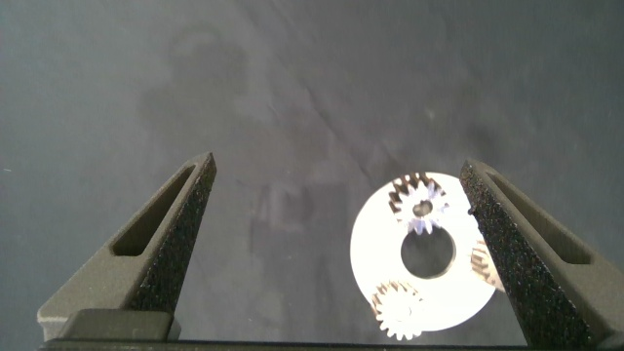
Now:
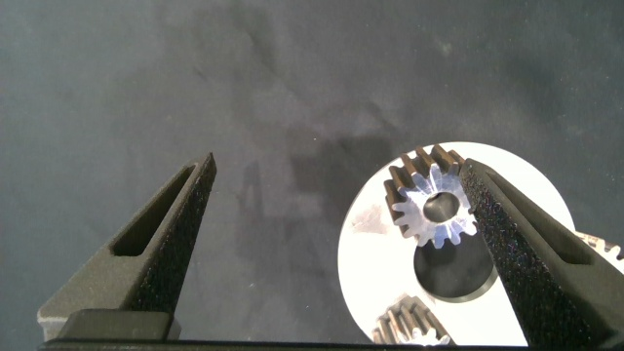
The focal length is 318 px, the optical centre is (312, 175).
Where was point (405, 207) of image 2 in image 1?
[402, 206]
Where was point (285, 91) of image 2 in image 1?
[328, 129]
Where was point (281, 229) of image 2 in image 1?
[315, 219]
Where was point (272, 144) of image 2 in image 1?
[316, 163]
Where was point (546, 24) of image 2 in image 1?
[492, 108]
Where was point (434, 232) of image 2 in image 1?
[417, 223]
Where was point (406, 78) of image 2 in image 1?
[405, 130]
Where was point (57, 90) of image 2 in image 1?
[175, 110]
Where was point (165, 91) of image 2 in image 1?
[249, 120]
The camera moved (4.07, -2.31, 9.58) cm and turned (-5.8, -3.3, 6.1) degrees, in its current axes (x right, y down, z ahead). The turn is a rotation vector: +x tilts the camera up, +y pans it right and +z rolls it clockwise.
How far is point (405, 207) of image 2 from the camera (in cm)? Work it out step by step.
Same point in image 1: (402, 206)
Lens distortion: small
With the camera's turn undone = (402, 206) rotated by (5.8, 3.3, -6.1) degrees = (423, 163)
Disparity in y = 163 - 207 = -44 px
Pixels from centre = 163 - 175 = -12 px
Depth = (focal length * move down - pixels from centre * move ahead) / disparity = (318 * (-2.31) - (-12) * 9.58) / (-44) = (-734.58 - (-114.96)) / (-44) = -619.62 / (-44) = 14.1 cm
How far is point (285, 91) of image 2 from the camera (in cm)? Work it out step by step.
Same point in image 1: (328, 129)
Lens distortion: small
With the camera's turn undone = (328, 129) rotated by (5.8, 3.3, -6.1) degrees = (340, 93)
Disparity in x = 340 - 285 = 55 px
Pixels from centre = 340 - 312 = 28 px
Depth = (focal length * move right - pixels from centre * move ahead) / disparity = (318 * 4.07 - 28 * 9.58) / 55 = (1294.26 - 268.24) / 55 = 1026.02 / 55 = 18.7 cm
